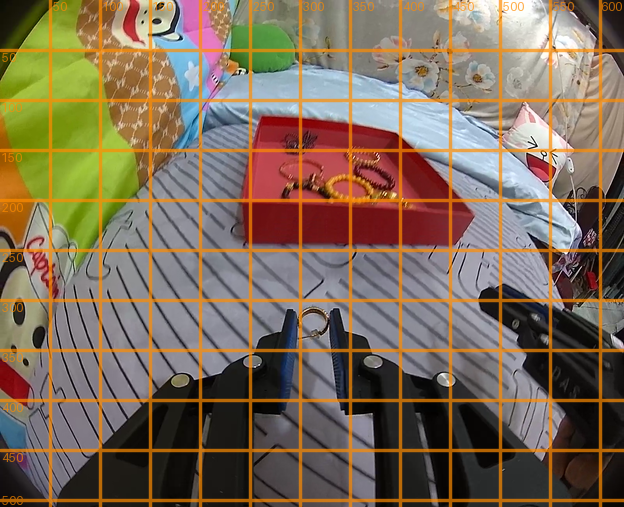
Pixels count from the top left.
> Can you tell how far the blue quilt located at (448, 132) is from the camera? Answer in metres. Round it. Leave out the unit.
0.56
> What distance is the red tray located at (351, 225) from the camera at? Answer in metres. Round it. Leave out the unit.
0.21
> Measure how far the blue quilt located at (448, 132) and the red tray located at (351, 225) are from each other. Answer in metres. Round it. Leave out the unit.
0.62
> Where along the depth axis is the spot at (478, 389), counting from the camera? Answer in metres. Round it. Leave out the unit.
0.15
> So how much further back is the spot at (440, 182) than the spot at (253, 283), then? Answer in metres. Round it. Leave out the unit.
0.08
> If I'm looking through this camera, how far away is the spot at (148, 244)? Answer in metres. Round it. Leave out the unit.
0.19
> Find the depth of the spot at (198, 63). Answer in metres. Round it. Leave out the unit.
0.32
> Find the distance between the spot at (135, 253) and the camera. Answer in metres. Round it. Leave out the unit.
0.18
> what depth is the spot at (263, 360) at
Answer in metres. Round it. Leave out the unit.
0.08
